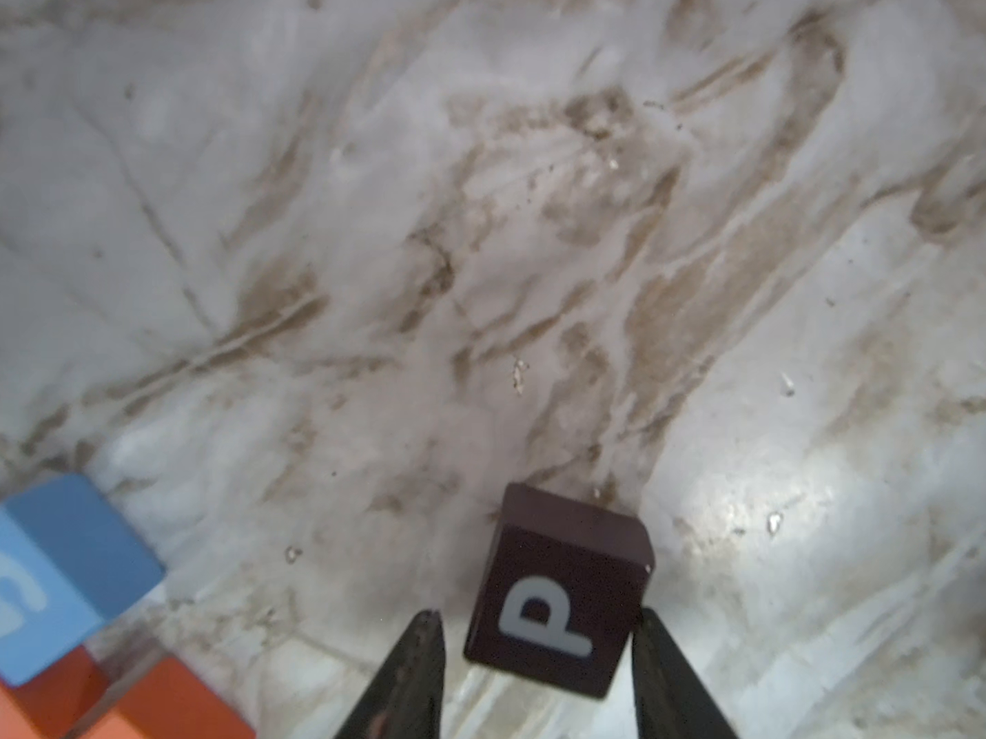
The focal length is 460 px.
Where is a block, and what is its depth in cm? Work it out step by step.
Location: (569, 568)
Edges: (485, 569), (639, 615)
Apparent size = √((639 - 485)² + (615 - 569)²) = 161 px
True size ≈ 2.9 cm
Depth = focal length · true size / apparent size = 460 · 2.9 / 161 = 8.3 cm
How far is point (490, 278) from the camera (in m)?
0.088
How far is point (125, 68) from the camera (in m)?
0.083
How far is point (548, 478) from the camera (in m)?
0.096
